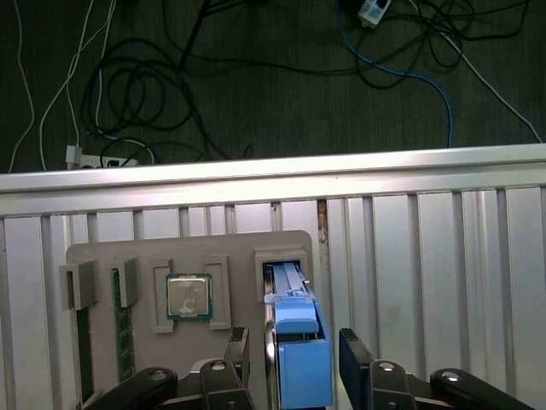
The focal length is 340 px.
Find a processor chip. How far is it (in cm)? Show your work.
Position in the image: (188, 290)
Edges: (189, 274), (189, 318)
Size in the image = 318 - 274 = 44 px
Physical size ≈ 3.5 cm
Distance from the camera = focal length * physical size / size in the image = 340 * 3.5 / 44 = 27.0 cm
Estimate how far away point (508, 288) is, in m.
0.297
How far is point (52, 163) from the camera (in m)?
1.136
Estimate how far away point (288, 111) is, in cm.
113.6
